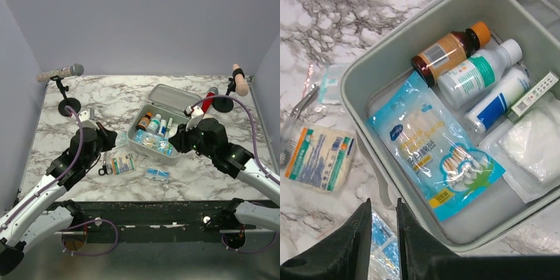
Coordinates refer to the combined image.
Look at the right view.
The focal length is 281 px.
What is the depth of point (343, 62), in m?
0.438
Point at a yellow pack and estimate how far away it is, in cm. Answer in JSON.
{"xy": [315, 157], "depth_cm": 41.0}
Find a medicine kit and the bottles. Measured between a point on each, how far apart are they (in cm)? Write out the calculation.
Medicine kit: pixel (352, 88), depth: about 34.6 cm
Bottles: pixel (471, 71), depth: about 32.4 cm
Gap across the image: about 14.3 cm
Depth gap = 34.6 - 32.4 = 2.2 cm
Distance = sqrt(gap across the image^2 + depth gap^2) = sqrt(14.3^2 + 2.2^2) = 14.5 cm
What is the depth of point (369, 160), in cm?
38.6
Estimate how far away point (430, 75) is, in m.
0.347
